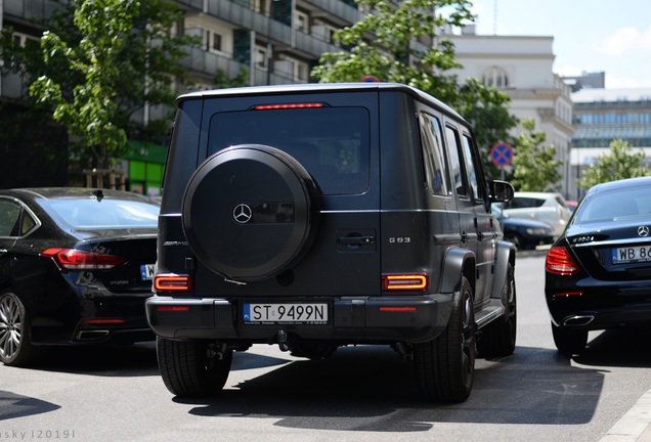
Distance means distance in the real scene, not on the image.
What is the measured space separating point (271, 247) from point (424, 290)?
0.97 metres

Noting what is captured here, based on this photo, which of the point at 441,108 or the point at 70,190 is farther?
the point at 70,190

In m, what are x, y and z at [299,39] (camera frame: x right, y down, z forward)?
(-1.24, -8.63, 56.56)

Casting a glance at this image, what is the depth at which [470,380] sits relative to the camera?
7965mm

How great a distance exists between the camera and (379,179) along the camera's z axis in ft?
23.9

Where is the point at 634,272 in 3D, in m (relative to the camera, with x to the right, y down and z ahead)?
(2.50, 0.42, 9.65)

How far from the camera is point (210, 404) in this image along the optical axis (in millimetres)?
7906

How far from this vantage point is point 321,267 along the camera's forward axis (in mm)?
7340

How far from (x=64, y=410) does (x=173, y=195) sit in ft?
5.13

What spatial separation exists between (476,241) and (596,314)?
134 centimetres

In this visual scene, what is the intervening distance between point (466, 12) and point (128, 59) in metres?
9.32

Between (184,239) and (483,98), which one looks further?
(483,98)

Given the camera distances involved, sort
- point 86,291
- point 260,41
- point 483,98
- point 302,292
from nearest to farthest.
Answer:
1. point 302,292
2. point 86,291
3. point 483,98
4. point 260,41

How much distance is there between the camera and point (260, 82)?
52.6m

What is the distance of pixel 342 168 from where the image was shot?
24.2ft

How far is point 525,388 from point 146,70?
25908 mm

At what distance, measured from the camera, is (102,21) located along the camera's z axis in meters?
25.6

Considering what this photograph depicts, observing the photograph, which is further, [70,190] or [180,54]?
[180,54]

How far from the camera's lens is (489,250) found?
10.0 metres

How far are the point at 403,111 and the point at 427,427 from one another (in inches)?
76.9

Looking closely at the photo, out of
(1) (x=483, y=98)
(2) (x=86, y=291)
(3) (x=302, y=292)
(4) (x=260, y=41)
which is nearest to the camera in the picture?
(3) (x=302, y=292)

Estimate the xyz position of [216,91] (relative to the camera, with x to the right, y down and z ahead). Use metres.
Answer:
(-0.70, -0.84, 7.70)

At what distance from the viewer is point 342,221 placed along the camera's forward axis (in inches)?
288
